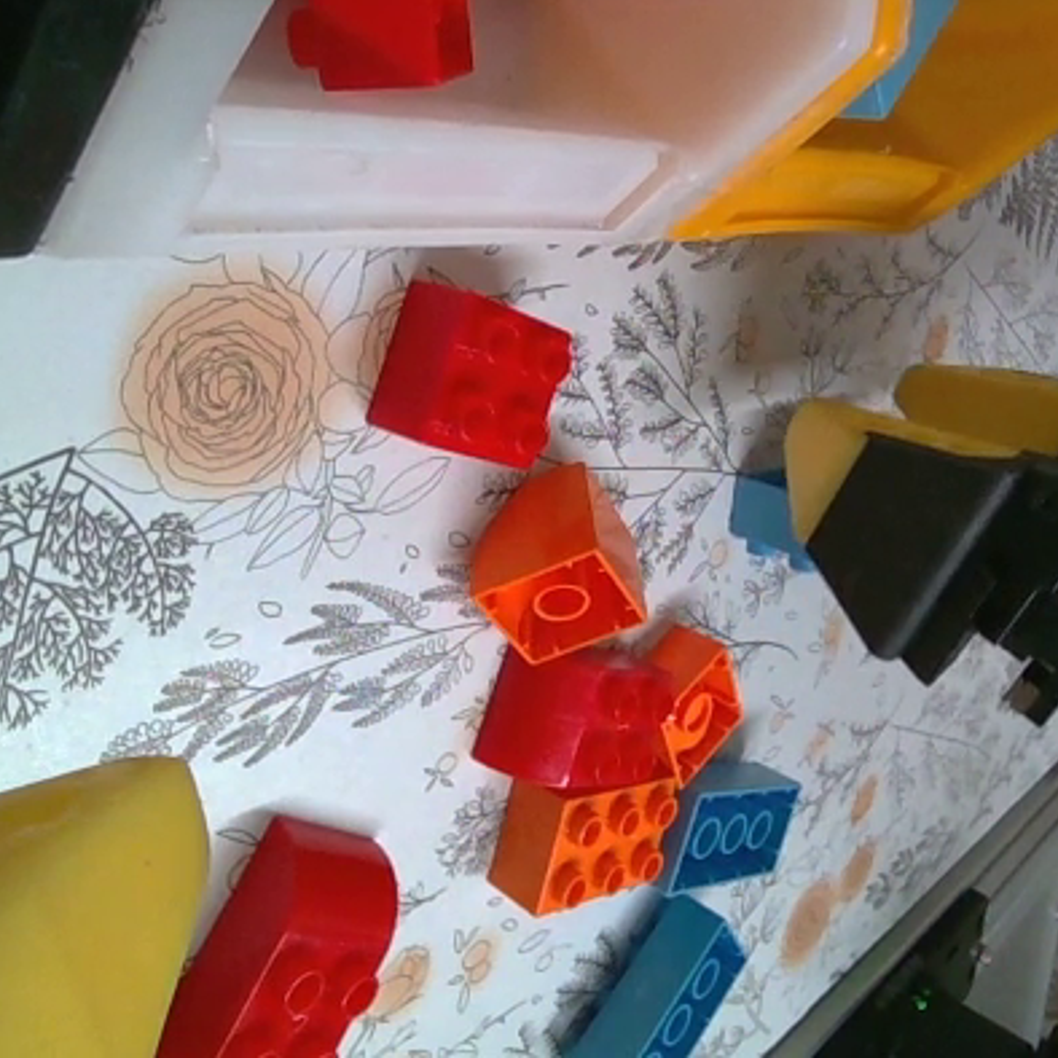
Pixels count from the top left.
If a robot asked for the rightmost of the red lego brick seen at x=280, y=978 and the orange brick seen at x=573, y=849 picked the red lego brick seen at x=280, y=978, did it make a mistake?
a) no
b) yes
b
To help a person at the camera spot the red lego brick seen at x=280, y=978, should I tell them it's right or left of the orange brick seen at x=573, y=849?
a) right
b) left
b
